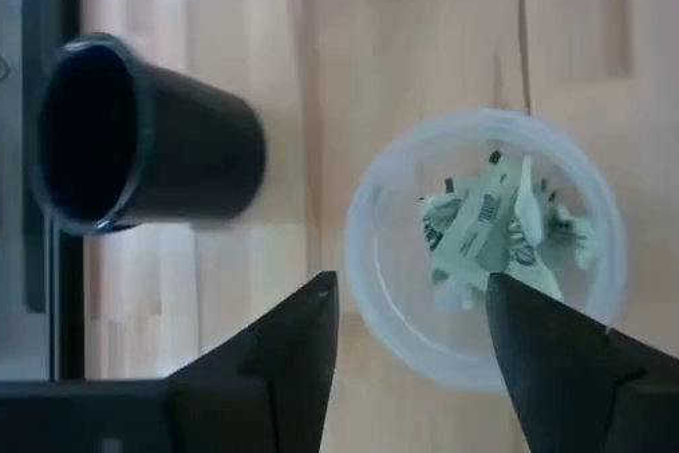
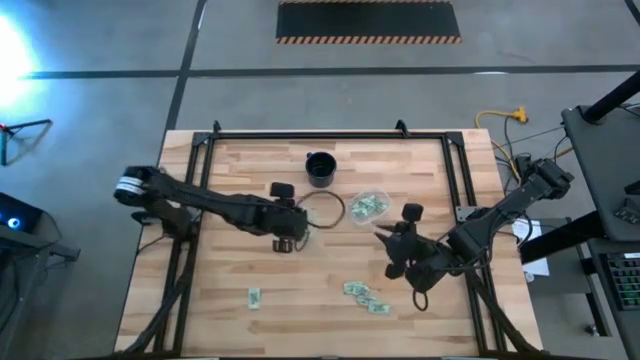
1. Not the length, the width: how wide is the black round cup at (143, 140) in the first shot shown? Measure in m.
0.081 m.
